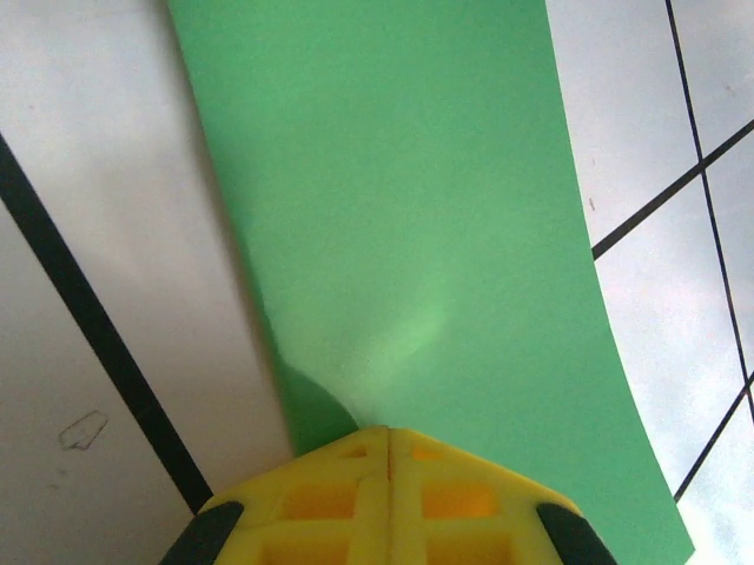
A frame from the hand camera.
The gripper should point straight at the green sheet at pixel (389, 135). How far must it move in each in-plane direction? Round it. Use a full sentence.
The move is 0 cm to the right and 6 cm up.
The green sheet — how far ahead of the fingertips along the approach axis? Round it. Tell me briefly.
3 cm.
